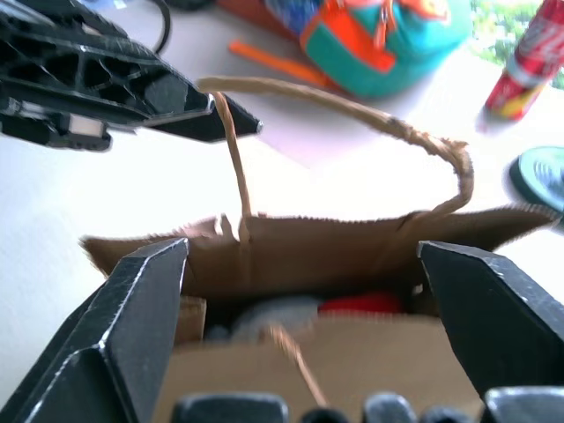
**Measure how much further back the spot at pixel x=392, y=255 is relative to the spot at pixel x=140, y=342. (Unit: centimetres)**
~11.8 cm

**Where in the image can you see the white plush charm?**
no white plush charm in this image

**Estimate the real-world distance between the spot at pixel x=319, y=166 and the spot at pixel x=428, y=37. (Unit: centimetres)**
~20.2 cm

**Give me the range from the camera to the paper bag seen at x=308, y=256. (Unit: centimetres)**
~18.3 cm

